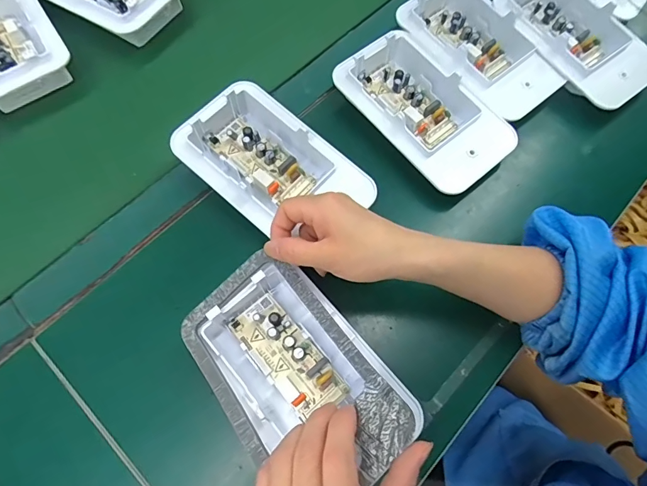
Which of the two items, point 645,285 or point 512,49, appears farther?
point 512,49

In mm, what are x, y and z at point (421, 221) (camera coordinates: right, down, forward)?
(93, -20, 375)

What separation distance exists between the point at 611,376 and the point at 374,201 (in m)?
0.222

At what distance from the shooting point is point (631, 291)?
0.271 metres

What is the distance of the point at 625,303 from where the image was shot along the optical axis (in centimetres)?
26.8

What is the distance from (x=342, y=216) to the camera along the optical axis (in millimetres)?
275

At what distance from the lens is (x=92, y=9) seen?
0.454 m

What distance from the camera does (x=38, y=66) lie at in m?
0.416

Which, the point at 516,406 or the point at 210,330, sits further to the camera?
the point at 516,406

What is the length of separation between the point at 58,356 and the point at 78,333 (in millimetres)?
23

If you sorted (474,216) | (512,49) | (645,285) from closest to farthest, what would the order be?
1. (645,285)
2. (474,216)
3. (512,49)

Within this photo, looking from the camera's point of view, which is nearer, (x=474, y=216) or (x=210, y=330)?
(x=210, y=330)

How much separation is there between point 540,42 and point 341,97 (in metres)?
0.220

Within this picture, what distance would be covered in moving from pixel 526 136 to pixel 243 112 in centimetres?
28.7

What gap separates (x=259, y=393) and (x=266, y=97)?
0.864 feet

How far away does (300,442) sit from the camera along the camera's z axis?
0.228 metres

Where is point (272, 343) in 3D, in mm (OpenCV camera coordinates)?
(-40, 80, 325)

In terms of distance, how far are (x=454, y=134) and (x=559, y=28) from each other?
20.1 cm

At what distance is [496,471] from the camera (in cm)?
43.3

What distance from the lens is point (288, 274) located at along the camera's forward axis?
0.302 meters

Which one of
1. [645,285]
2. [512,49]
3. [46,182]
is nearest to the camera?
[645,285]

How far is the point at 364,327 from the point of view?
48.4cm

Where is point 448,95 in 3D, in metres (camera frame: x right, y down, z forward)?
(0.127, -0.149, 0.403)
